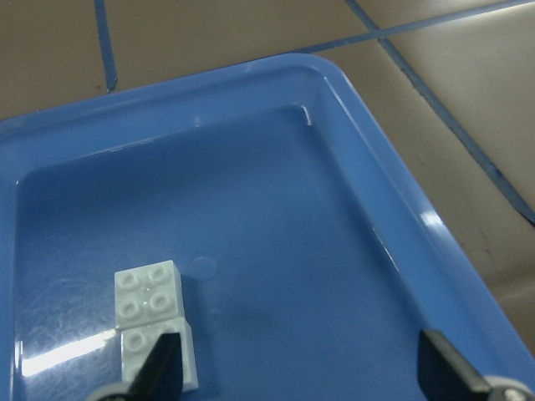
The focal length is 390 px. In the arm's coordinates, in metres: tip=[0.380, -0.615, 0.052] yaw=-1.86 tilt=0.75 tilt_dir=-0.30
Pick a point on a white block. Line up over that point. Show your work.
White block: pixel (147, 290)
Where the gripper would land: (292, 370)
Offset right in the picture ~ -0.075 m
Offset up in the picture ~ 0.037 m
Picture right, in the arm's axes = (cos(yaw), sin(yaw)) = (cos(-1.86), sin(-1.86)) = (-0.285, -0.958)
Picture up, in the arm's axes = (-sin(yaw), cos(yaw)) = (0.958, -0.285)
Move = offset right * picture right + offset up * picture up = -0.075 * (-0.285, -0.958) + 0.037 * (0.958, -0.285) = (0.057, 0.061) m
Target = tip + move = (0.380, -0.615) + (0.057, 0.061) = (0.437, -0.554) m
Length of the move = sqrt(0.057**2 + 0.061**2) = 0.083 m
Lined up to begin with (within 0.02 m)? 0.083 >= 0.02, so no
